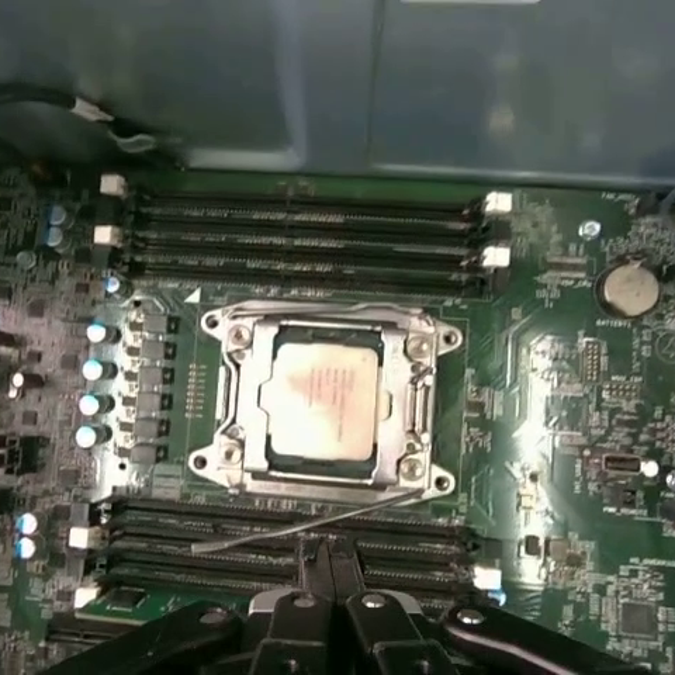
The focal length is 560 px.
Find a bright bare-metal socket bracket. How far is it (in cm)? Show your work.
Location: (414, 338)
Edges: (218, 396), (433, 406)
Size in pixels = √((433 − 218)² + (406 − 396)²) = 215 px
Real size ≈ 8.2 cm
Distance = focal length × real size / size in pixels = 560 × 8.2 / 215 = 21.4 cm
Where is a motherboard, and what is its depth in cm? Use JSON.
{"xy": [229, 357], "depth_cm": 22.0}
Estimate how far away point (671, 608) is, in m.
0.205
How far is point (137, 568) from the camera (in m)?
0.215
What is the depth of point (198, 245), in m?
0.226
